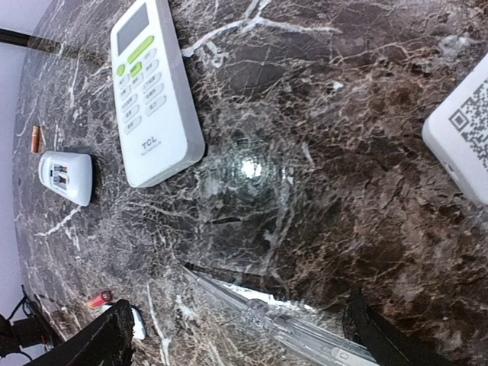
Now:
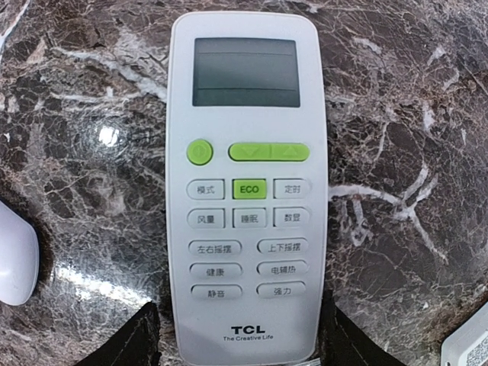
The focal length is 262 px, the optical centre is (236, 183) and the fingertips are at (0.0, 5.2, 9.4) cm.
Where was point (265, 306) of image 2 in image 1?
[149, 122]
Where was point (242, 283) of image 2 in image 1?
[140, 113]
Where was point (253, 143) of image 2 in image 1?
[134, 51]
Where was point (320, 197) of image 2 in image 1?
[161, 51]
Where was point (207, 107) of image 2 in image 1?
[120, 53]
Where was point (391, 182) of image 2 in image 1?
[231, 15]
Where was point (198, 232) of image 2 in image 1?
[122, 101]
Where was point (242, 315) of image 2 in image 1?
[144, 134]
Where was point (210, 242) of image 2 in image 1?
[125, 101]
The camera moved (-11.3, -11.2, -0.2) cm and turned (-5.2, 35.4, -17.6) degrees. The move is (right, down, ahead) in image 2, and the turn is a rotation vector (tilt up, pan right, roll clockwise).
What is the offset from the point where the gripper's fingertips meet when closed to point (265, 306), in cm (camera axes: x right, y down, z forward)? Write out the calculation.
Match in image 1: (149, 122)
Lens distortion: noticeable, but triangulation still works here
Without the rotation = (149, 122) rotated by (5.2, -35.4, 17.6) degrees = (-76, -20)
Disparity in x = -76 - 265 = -341 px
Pixels from centre = -76 - 236 = -312 px
Depth = (focal length * move right - pixels from centre * move ahead) / disparity = (262 * (-11.3) - (-312) * (-0.2)) / (-341) = (-2960.6 - 62.4) / (-341) = -3023 / (-341) = 8.9 cm
Right of the camera ~ 1.1 cm
Down from the camera ~ 4.5 cm
Offset = (right, down, depth) - fingertips = (1.1, 4.5, 8.9) - (0.0, 5.2, 9.4) = (1.1, -0.7, -0.5) cm
Is that point where the fingertips would close? yes
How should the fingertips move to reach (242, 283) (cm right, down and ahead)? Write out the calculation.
Match in image 1: (140, 113)
Lens distortion: small
Without the rotation = (140, 113) rotated by (5.2, -35.4, 17.6) degrees = (-93, -45)
Disparity in x = -93 - 242 = -335 px
Pixels from centre = -93 - 236 = -329 px
Depth = (focal length * move right - pixels from centre * move ahead) / disparity = (262 * (-11.3) - (-329) * (-0.2)) / (-335) = (-2960.6 - 65.8) / (-335) = -3026.4 / (-335) = 9.0 cm
Right of the camera = (x - centre x) * depth / focal length = (242 - 236) * 9.0 / 262 = 0.2 cm
Down from the camera = (y - centre y) * depth / focal length = (283 - 183) * 9.0 / 262 = 3.4 cm
Offset = (right, down, depth) - fingertips = (0.2, 3.4, 9.0) - (0.0, 5.2, 9.4) = (0.2, -1.8, -0.4) cm
Is that point where the fingertips would close? maybe
